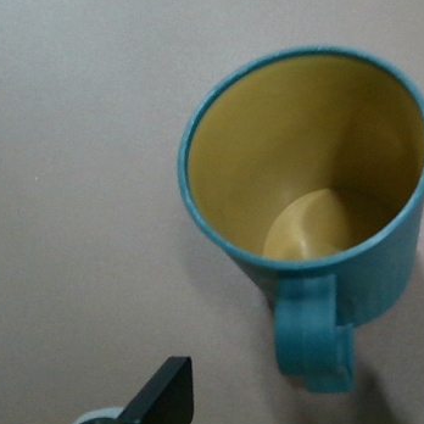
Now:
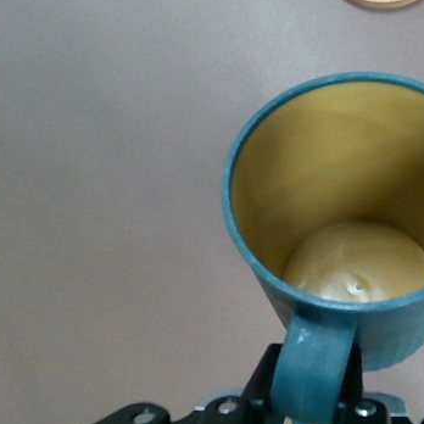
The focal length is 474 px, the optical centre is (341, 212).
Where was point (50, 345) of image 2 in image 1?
[17, 254]
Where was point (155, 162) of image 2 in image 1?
[171, 9]
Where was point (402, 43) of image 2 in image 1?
out of view
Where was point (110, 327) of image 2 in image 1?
[116, 208]
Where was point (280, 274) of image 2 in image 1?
moved
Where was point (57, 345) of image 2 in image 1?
[30, 252]
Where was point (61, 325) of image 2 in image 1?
[37, 223]
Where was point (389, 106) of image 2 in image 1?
moved
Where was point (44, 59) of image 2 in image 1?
out of view
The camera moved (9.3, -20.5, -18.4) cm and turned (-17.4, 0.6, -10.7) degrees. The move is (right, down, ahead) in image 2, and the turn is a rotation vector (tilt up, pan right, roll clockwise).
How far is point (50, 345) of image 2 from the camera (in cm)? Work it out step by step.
Same point in image 1: (17, 254)
Lens distortion: small
Without the rotation = (17, 254) rotated by (17.4, -0.6, 10.7) degrees = (8, 44)
Shift in y = 44 - 345 = -301 px
Pixels from centre = 44 - 212 = -168 px
Depth = (focal length * move down - pixels from centre * move ahead) / shift = (474 * (-20.5) - (-168) * (-18.4)) / (-301) = (-9717 - 3091.2) / (-301) = -12808.2 / (-301) = 42.6 cm
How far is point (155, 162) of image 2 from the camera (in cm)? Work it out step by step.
Same point in image 1: (171, 9)
Lens distortion: small
Without the rotation = (171, 9) rotated by (17.4, -0.6, 10.7) degrees = (192, -233)
Shift in y = -233 - 162 = -395 px
Pixels from centre = -233 - 212 = -445 px
Depth = (focal length * move down - pixels from centre * move ahead) / shift = (474 * (-20.5) - (-445) * (-18.4)) / (-395) = (-9717 - 8188) / (-395) = -17905 / (-395) = 45.3 cm
